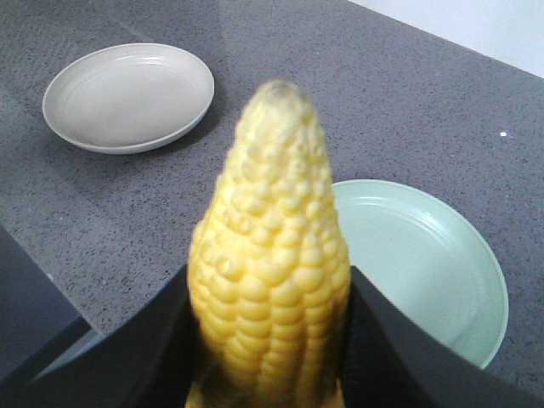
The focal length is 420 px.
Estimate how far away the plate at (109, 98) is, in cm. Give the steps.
Physical size ≈ 19.3 cm
Opposite edges: (43, 98), (212, 98)
Size in pixels = 212 - 43 = 169 px
Distance from the camera = focal length * physical size / size in pixels = 420 * 19.3 / 169 = 48.0 cm
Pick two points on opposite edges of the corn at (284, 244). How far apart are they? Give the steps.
Physical size ≈ 3.5 cm
Opposite edges: (192, 243), (346, 245)
Size in pixels = sqrt((346 - 192)^2 + (245 - 243)^2) = 154 px
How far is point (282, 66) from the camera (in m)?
0.575
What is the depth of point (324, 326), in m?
0.092
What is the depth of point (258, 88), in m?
0.544
